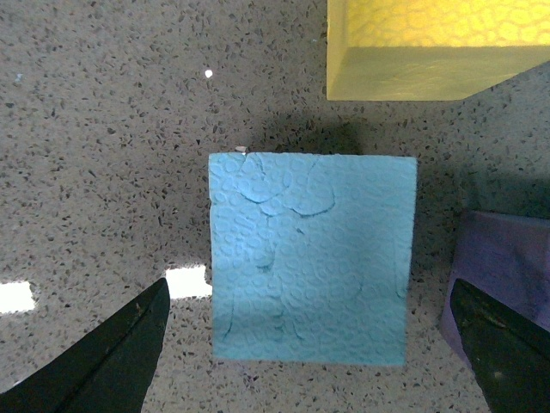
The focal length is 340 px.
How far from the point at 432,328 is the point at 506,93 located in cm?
10.3

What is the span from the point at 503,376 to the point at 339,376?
87mm

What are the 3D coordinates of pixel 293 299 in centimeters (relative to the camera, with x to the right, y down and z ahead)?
(0.5, 2.4, 9.4)

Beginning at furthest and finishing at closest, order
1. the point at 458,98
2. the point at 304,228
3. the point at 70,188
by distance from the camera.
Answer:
the point at 70,188
the point at 458,98
the point at 304,228

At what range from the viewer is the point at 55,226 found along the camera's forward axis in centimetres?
15.6

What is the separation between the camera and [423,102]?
0.139 metres

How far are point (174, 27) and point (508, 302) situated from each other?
16.0 centimetres

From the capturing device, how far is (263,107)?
0.473 ft

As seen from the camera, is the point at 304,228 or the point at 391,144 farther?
the point at 391,144

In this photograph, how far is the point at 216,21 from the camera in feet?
0.466

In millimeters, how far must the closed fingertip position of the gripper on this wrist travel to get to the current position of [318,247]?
15

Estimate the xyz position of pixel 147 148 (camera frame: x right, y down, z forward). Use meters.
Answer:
(-0.056, -0.027, 0.149)

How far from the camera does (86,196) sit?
0.153 metres

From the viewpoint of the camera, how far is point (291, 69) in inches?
5.57

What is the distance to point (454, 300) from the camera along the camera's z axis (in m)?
0.101

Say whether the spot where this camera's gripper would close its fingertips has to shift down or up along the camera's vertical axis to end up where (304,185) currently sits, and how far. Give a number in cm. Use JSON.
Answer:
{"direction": "up", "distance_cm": 2.9}

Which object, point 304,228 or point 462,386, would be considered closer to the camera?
point 304,228

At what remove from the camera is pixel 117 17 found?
145 mm

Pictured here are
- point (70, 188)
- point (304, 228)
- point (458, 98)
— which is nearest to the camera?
point (304, 228)

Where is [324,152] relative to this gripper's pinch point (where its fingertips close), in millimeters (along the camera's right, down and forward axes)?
(13, -47, 44)

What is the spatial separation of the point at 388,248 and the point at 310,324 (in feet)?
0.097

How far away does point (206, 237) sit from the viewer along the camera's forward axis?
5.96 inches

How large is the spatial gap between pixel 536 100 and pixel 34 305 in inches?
9.38

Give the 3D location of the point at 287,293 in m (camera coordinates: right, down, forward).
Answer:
(0.003, 0.023, 0.094)

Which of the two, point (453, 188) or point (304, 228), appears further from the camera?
point (453, 188)

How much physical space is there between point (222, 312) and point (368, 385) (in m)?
0.097

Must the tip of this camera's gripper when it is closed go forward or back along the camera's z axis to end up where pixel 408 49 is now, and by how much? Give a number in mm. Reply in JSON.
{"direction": "back", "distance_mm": 20}
